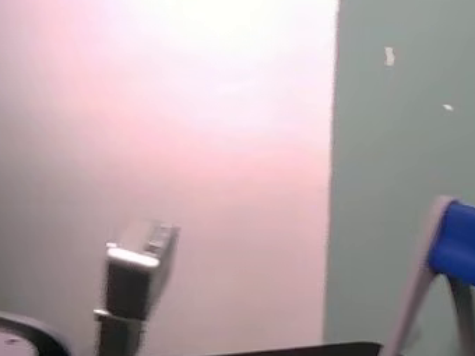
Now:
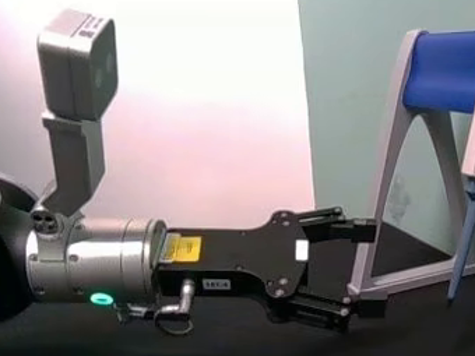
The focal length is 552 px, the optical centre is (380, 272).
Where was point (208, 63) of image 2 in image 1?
[240, 175]
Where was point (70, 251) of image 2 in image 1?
out of view
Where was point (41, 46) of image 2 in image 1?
[109, 259]
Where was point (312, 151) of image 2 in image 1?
[328, 263]
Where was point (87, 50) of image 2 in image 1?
[152, 265]
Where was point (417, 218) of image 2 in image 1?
[428, 355]
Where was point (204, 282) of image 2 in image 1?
out of view
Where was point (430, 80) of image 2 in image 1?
[458, 250]
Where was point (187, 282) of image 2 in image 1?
out of view
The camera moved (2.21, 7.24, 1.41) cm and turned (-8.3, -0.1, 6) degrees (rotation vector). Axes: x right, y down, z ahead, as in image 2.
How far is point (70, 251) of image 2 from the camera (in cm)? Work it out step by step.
Same point in image 1: out of view, so can't triangulate
Estimated depth ≈ 33.6 cm
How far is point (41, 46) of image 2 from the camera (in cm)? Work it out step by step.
Same point in image 1: (109, 259)
Lens distortion: too large to triangulate
Estimated depth ≈ 24.8 cm
